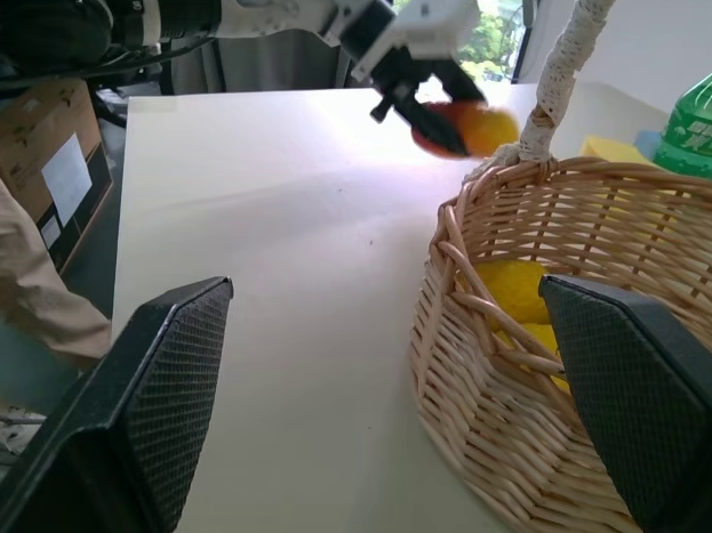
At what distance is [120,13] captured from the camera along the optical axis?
0.869 feet

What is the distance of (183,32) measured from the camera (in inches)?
11.83

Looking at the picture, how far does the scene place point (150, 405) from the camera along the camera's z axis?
61 millimetres

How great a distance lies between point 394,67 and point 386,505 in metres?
0.28

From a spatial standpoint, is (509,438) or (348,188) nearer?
(509,438)

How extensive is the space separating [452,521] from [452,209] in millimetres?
140

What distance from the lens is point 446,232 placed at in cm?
20.4

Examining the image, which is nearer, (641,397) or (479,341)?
(641,397)

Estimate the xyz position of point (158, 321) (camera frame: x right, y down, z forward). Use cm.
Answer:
(-3.1, 0.9, 7.0)

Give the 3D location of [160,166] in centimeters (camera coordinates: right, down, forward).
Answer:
(-19.3, -10.0, 44.3)

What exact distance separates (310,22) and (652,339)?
335 mm

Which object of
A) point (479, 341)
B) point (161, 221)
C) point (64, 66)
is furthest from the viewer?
point (161, 221)

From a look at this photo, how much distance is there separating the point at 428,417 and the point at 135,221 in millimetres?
278

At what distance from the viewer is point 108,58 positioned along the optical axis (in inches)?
11.01

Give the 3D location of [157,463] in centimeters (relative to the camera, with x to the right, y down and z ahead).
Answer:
(-2.8, 2.8, 6.2)

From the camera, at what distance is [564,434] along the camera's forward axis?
0.15m

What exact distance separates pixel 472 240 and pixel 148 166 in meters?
0.34

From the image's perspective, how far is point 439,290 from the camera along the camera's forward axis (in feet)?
0.62

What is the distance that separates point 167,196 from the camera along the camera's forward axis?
1.299 ft

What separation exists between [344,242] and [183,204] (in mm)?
147

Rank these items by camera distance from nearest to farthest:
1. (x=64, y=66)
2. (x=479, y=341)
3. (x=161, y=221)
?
(x=479, y=341), (x=64, y=66), (x=161, y=221)

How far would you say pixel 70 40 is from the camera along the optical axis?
24.8 cm

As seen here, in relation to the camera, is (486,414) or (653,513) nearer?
(653,513)
